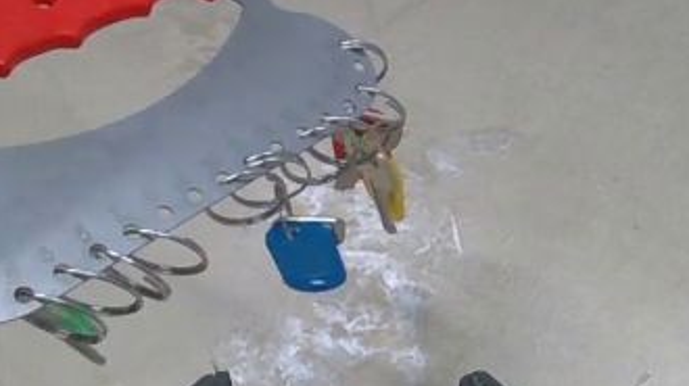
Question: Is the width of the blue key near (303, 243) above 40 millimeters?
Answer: No.

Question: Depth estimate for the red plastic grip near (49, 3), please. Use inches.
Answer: About 9 inches.

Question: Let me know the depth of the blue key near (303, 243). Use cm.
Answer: About 24 centimeters.

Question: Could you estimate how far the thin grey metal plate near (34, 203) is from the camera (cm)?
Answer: About 19 centimeters.

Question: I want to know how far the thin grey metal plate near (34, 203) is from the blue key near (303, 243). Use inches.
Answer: About 3 inches.

